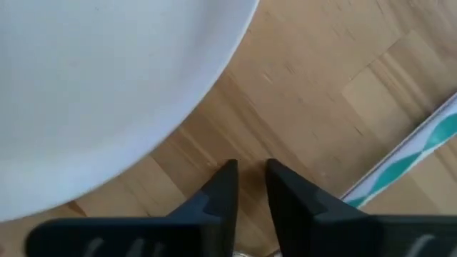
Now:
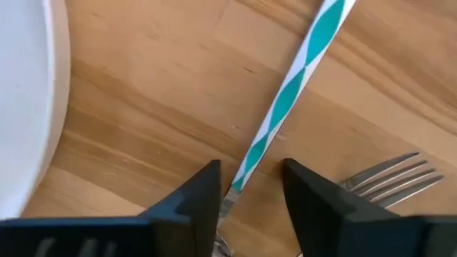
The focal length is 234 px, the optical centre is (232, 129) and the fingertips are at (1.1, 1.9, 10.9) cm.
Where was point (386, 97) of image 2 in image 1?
out of view
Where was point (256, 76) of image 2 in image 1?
[361, 137]
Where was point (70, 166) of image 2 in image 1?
[161, 157]
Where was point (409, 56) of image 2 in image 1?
out of view
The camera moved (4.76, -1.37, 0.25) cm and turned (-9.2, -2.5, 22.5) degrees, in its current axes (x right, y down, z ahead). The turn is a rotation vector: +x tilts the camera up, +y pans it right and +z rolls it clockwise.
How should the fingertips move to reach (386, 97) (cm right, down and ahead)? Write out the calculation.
In image 1: out of view, so can't triangulate
Depth by eye ≈ 9.9 cm
Right of the camera = (x - centre x) * depth / focal length = (386 - 232) * 9.9 / 234 = 6.5 cm
Down from the camera = (y - centre y) * depth / focal length = (97 - 129) * 9.9 / 234 = -1.4 cm
From the fingertips = (right, down, depth) - fingertips = (6.5, -1.4, 9.9) - (1.1, 1.9, 10.9) = (5.4, -3.3, -1.0) cm
Between the fingers? no
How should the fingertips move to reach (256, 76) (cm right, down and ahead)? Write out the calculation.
In image 1: (361, 137)
Lens distortion: small
With the camera's turn undone = (361, 137) rotated by (9.2, 2.5, -22.5) degrees = (363, 45)
Shift in x = 363 - 256 = 107 px
Pixels from centre = 363 - 232 = 131 px
Depth = (focal length * move right - pixels from centre * move ahead) / shift = (234 * 4.76 - 131 * 0.25) / 107 = (1113.84 - 32.75) / 107 = 1081.09 / 107 = 10.1 cm
Right of the camera = (x - centre x) * depth / focal length = (256 - 232) * 10.1 / 234 = 1.0 cm
Down from the camera = (y - centre y) * depth / focal length = (76 - 129) * 10.1 / 234 = -2.3 cm
From the fingertips = (right, down, depth) - fingertips = (1.0, -2.3, 10.1) - (1.1, 1.9, 10.9) = (-0.1, -4.2, -0.8) cm
Between the fingers? no
